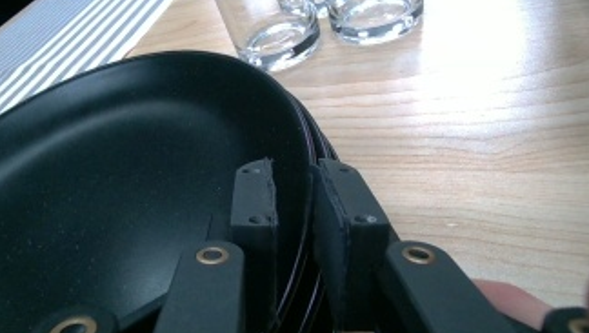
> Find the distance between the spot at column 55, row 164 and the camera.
About 19.6 cm
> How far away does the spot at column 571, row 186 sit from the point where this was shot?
About 15.0 cm
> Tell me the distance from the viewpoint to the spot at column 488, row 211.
About 15.1 cm
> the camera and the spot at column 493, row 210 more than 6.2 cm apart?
Yes
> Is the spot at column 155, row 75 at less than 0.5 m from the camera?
Yes
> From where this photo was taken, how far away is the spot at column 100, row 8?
About 45.1 cm
